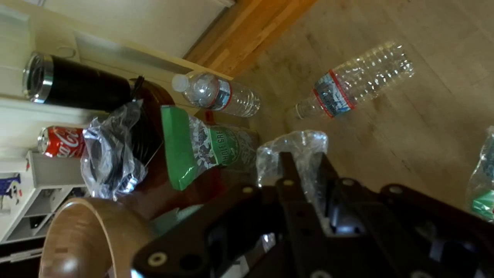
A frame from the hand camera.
Query: Give me the depth of the green-topped plastic food bag @ [203, 146].
Result: 46.4 centimetres
Query: gripper aperture needed for the bottle @ [215, 94]?
Result: 5.9 centimetres
